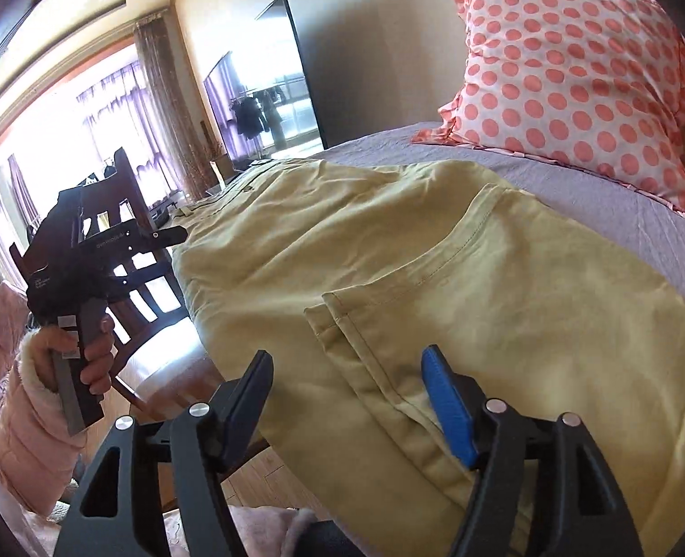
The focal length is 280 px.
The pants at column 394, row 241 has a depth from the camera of 19.8 cm.
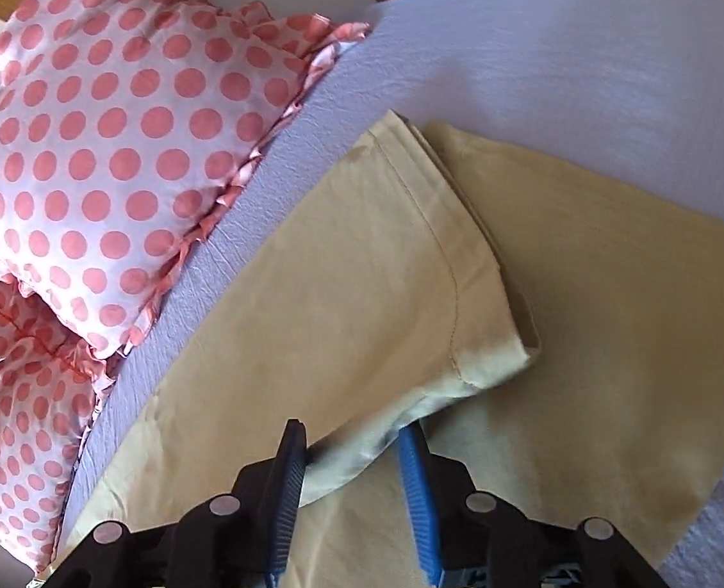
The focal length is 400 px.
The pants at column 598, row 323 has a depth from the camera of 10.4 cm.
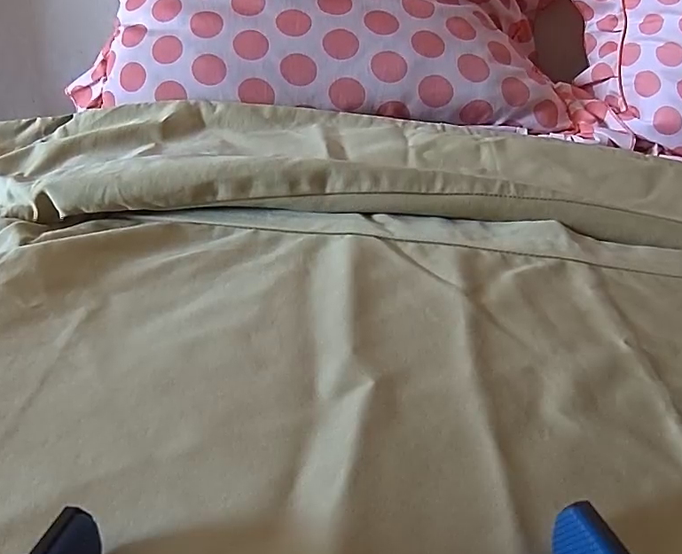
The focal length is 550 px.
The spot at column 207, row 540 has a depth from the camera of 10.8 cm.
